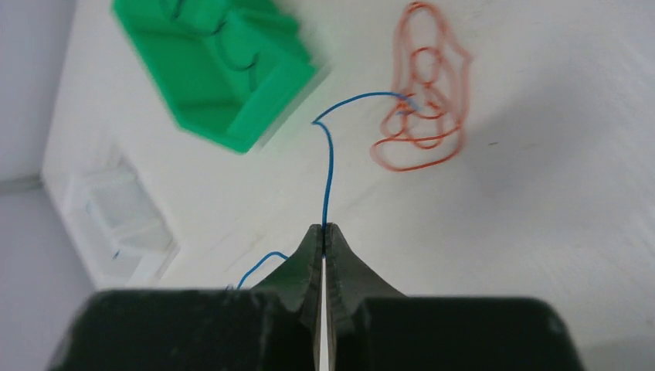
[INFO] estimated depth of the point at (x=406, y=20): 24 cm
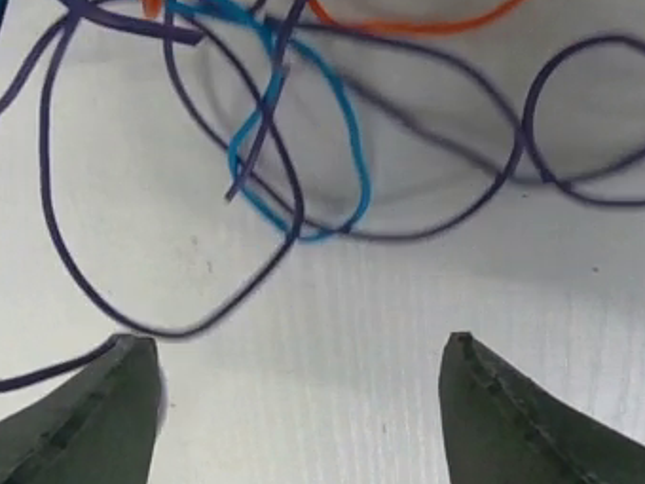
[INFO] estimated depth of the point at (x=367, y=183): 17 cm
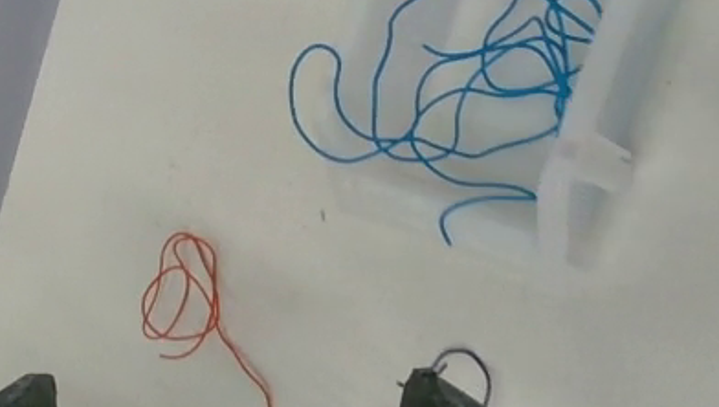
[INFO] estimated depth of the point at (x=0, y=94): 63 cm
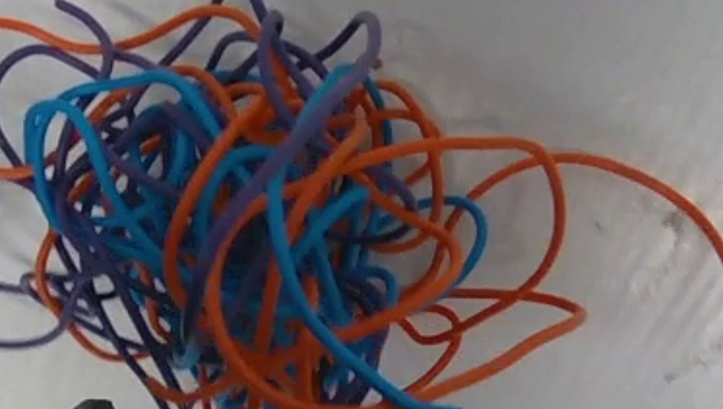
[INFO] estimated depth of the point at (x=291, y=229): 13 cm
